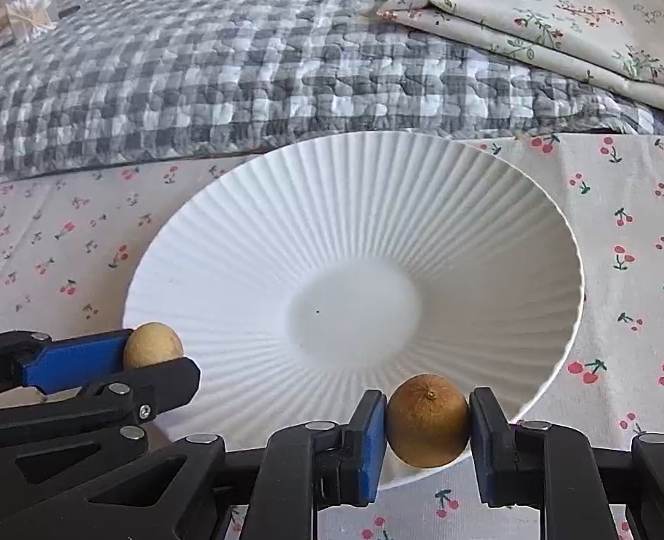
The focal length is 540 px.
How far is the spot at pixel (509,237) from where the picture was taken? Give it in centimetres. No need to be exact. 26 centimetres
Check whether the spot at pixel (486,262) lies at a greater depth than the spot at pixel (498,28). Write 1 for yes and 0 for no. 0
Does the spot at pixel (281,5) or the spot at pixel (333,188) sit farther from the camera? the spot at pixel (281,5)
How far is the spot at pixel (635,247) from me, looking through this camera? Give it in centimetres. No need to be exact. 27 centimetres
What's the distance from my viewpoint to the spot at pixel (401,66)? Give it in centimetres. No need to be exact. 37 centimetres
